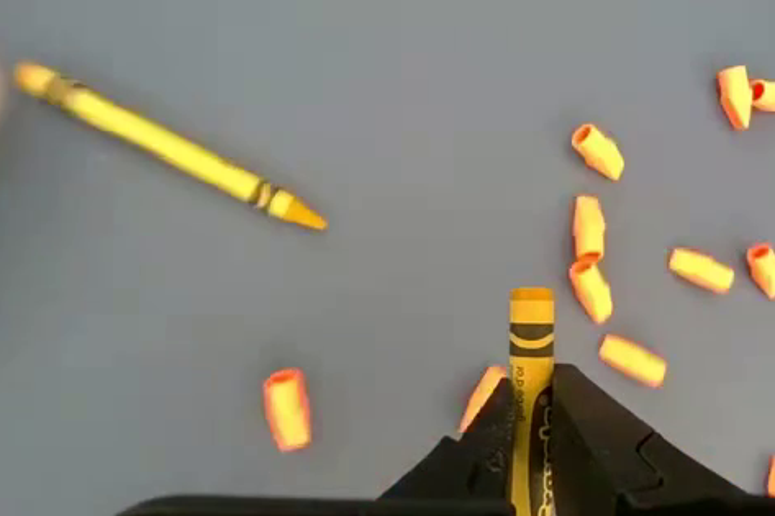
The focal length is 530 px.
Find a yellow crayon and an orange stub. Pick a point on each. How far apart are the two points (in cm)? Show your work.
Yellow crayon: pixel (40, 81), depth ≈ 14.7 cm
Orange stub: pixel (597, 148), depth ≈ 19.7 cm
Gap across the image ≈ 16.9 cm
Depth gap = 19.7 − 14.7 = 5.0 cm
Total distance = √(gap across the image² + depth gap²) = √(16.9² + 5.0²) = 17.6 cm
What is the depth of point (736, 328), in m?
0.23
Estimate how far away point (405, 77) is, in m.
0.18
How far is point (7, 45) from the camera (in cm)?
15.0
